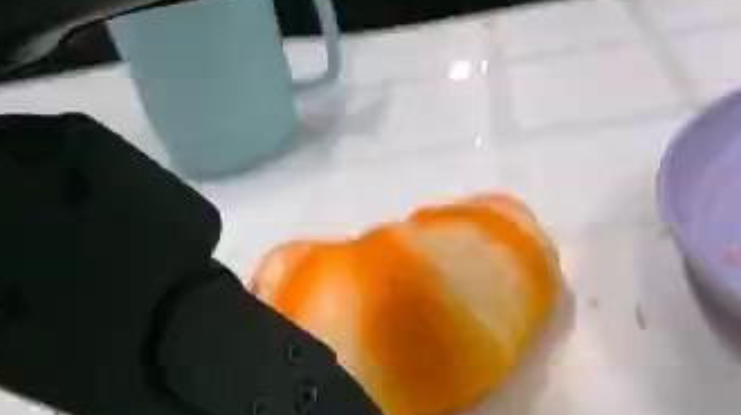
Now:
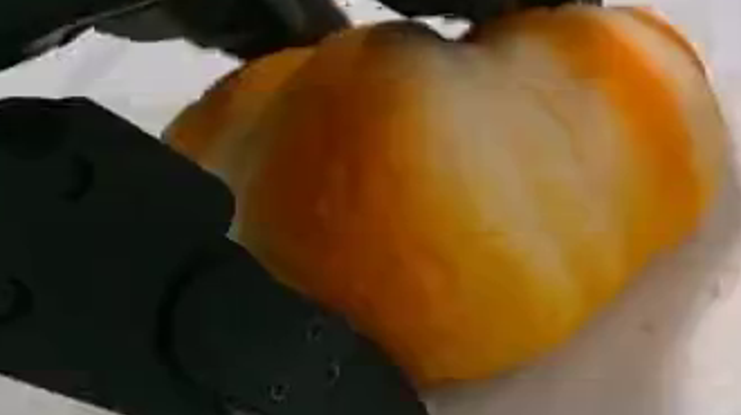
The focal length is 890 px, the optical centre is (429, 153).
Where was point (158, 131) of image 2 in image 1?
hidden
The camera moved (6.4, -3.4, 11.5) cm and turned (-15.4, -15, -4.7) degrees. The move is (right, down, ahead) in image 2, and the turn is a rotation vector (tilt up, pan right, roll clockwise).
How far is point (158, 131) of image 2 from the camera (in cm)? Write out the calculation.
Match in image 1: hidden, so can't triangulate
Depth ≈ 23.9 cm
